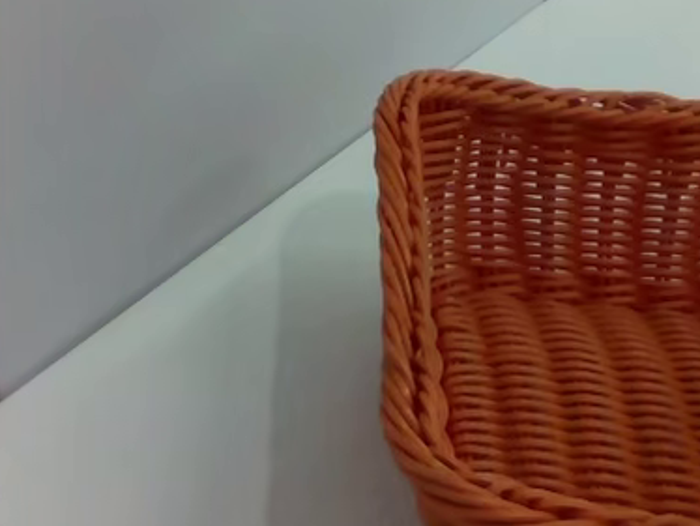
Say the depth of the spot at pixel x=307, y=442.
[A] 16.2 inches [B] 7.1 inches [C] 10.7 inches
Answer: [A]
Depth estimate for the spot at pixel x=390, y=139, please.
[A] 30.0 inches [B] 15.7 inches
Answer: [B]
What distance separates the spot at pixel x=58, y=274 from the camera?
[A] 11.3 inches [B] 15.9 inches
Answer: [B]
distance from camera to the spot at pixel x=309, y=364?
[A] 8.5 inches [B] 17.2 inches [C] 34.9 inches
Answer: [B]
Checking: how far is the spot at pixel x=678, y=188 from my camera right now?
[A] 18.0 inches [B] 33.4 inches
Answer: [A]
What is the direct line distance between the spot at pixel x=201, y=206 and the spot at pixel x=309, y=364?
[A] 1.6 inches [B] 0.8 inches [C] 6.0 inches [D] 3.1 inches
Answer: [D]
